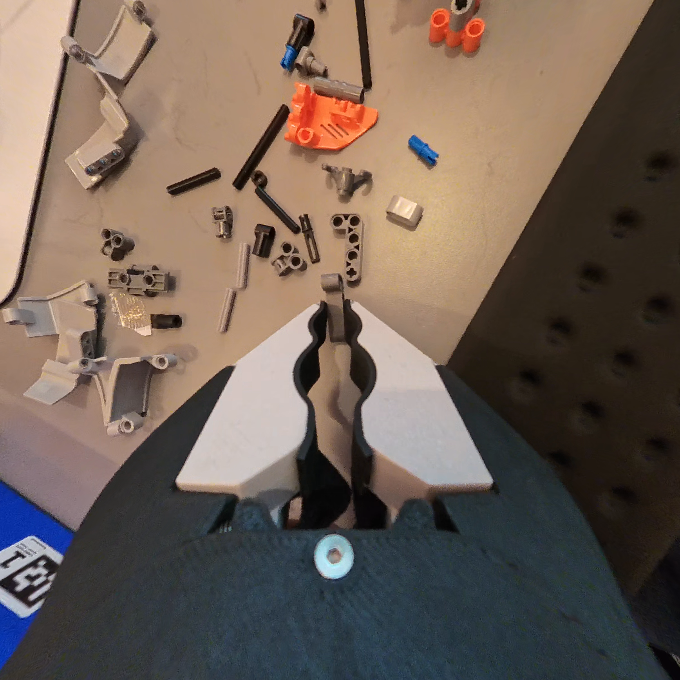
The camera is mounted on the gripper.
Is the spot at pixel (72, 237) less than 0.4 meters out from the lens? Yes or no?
yes

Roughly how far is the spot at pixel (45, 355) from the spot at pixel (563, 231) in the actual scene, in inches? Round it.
11 inches

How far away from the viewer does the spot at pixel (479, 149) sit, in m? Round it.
0.14 meters

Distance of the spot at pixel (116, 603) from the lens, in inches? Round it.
2 inches

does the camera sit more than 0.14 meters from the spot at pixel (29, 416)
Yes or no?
yes

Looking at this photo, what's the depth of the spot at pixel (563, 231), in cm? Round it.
12 centimeters

